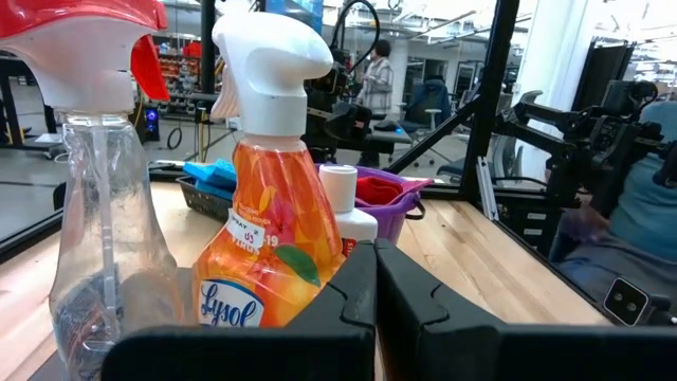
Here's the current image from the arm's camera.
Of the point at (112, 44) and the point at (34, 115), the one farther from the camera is the point at (34, 115).
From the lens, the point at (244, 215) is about 169 mm away.
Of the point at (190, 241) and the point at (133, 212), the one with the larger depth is the point at (190, 241).
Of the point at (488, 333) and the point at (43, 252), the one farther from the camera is the point at (43, 252).
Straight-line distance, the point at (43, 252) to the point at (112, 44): 421 mm.
